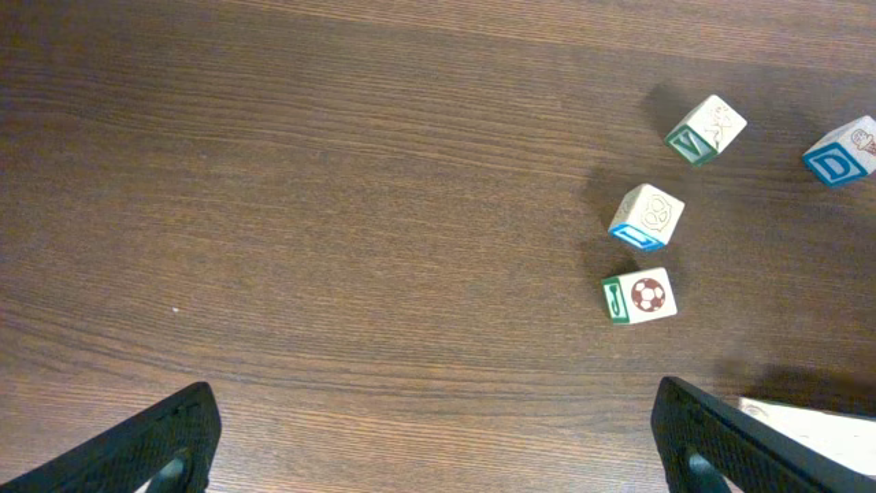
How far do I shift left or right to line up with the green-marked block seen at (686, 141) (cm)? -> Right 17.1 centimetres.
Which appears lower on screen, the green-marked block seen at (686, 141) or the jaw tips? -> The jaw tips.
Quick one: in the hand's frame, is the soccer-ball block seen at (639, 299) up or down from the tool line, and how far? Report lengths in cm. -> Down 7.6 centimetres.
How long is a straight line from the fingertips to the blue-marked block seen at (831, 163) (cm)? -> About 35.7 centimetres.
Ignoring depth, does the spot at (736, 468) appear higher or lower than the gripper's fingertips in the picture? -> Lower.
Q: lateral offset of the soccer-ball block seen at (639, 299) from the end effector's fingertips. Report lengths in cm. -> Right 12.4 centimetres.
